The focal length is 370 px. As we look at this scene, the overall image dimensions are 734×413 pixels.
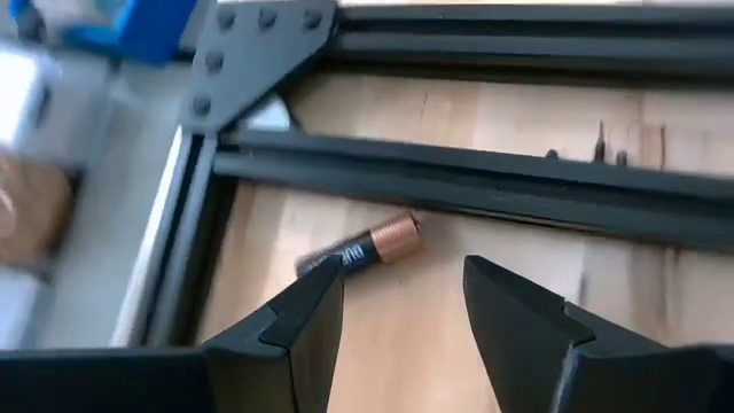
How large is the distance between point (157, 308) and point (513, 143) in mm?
155

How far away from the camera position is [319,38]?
6.06 inches

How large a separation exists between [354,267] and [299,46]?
9.5 cm

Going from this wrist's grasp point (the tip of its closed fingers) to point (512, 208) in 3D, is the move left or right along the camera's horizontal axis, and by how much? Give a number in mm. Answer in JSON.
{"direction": "right", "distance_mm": 35}

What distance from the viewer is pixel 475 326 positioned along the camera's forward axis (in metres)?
0.095

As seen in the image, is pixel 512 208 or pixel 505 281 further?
pixel 512 208

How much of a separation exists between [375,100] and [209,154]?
73mm

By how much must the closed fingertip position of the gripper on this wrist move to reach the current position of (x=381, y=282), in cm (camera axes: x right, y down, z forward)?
(-0.8, 1.1, 3.6)

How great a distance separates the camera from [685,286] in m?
0.120

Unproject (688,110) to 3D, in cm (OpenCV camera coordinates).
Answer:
(10.8, -3.3, 12.7)

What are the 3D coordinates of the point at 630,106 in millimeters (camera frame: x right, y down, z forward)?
(91, -36, 132)

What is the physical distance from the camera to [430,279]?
0.140 m

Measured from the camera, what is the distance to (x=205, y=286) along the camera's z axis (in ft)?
0.520

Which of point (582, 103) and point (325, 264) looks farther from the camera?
point (582, 103)

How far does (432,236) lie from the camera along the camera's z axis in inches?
5.63

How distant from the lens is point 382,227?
137 mm

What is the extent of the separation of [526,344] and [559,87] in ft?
0.348

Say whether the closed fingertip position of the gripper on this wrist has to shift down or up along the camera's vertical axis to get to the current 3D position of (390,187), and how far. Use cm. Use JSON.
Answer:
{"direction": "up", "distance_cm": 2.5}

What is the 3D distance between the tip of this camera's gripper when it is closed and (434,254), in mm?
35

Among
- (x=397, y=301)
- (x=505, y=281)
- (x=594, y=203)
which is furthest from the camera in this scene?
(x=397, y=301)

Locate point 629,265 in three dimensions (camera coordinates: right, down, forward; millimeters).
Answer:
(86, 20, 125)

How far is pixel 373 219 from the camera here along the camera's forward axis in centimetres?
15.0

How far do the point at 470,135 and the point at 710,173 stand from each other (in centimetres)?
7.8

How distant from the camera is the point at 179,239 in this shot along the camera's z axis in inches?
5.99

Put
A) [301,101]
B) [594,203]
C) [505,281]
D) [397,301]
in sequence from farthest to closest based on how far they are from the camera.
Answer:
[301,101]
[397,301]
[594,203]
[505,281]

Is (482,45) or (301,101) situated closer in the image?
(482,45)

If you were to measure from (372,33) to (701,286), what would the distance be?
0.147 m
